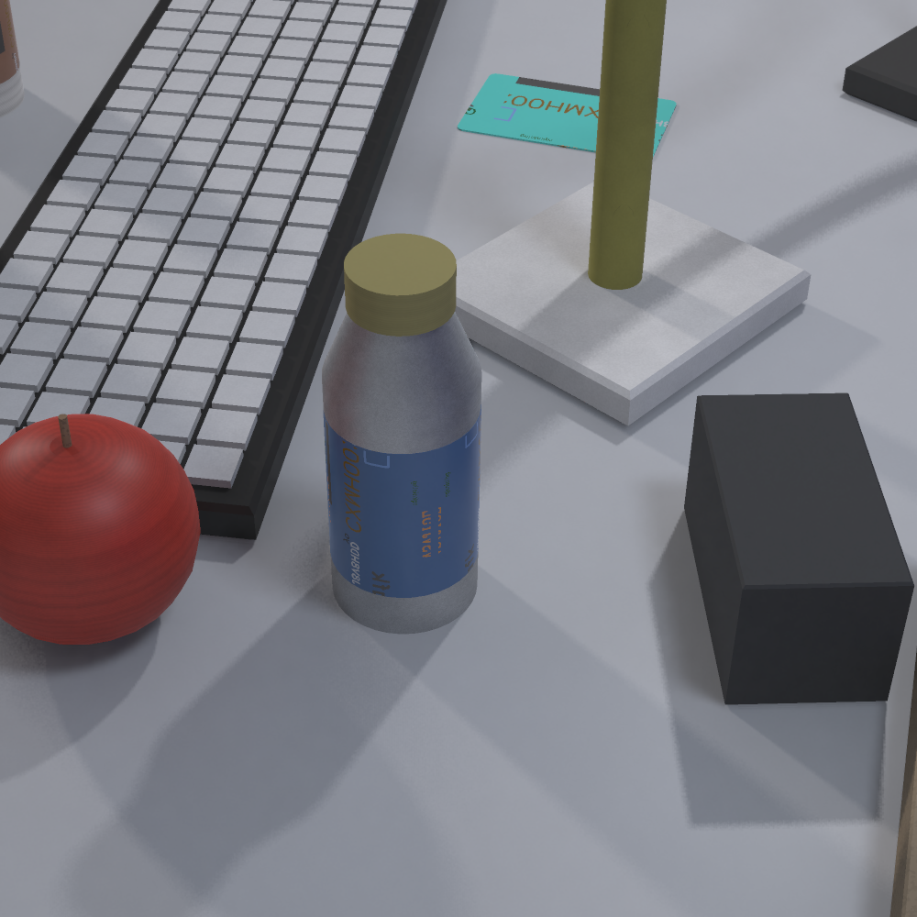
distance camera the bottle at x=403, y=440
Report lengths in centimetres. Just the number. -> 48
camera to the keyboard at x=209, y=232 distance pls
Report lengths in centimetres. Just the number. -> 67
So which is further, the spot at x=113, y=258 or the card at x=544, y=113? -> card at x=544, y=113
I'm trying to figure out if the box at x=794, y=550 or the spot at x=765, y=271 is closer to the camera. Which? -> box at x=794, y=550
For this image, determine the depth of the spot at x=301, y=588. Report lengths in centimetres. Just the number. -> 55
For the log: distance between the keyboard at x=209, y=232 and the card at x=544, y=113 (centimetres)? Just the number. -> 18
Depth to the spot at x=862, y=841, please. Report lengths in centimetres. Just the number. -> 47
